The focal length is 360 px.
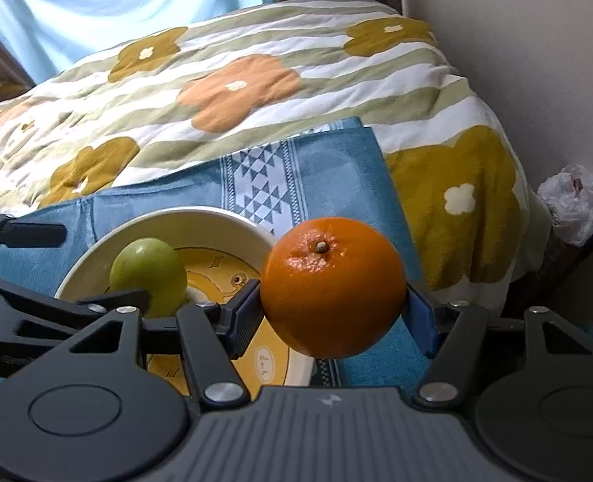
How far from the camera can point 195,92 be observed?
76.9 centimetres

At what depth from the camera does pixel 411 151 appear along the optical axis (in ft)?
1.793

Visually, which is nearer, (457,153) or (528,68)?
(457,153)

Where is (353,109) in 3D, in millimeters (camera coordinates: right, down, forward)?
(103, -243, 639)

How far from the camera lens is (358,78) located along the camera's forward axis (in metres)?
0.695

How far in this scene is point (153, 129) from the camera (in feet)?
2.352

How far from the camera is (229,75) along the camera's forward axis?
2.590 feet

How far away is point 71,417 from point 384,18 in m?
1.057

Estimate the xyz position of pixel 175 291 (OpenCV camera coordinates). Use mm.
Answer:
(-78, 34, 226)

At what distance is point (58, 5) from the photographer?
1064 millimetres

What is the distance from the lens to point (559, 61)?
0.508 meters

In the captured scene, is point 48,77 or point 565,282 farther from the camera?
point 48,77

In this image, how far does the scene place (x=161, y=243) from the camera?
0.747 ft

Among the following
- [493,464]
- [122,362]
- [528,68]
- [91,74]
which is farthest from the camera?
[91,74]

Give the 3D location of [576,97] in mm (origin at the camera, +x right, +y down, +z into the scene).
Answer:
(530, -262, 503)

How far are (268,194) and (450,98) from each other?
460 mm

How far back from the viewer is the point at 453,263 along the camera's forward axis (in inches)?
18.04

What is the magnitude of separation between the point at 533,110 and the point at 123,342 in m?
0.873

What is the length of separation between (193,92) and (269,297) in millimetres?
775

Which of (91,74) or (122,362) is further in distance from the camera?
(91,74)

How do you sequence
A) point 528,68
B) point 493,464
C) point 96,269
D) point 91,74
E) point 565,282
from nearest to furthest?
point 493,464 < point 96,269 < point 528,68 < point 565,282 < point 91,74

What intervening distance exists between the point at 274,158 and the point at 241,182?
0.036 m

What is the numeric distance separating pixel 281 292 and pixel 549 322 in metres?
0.082
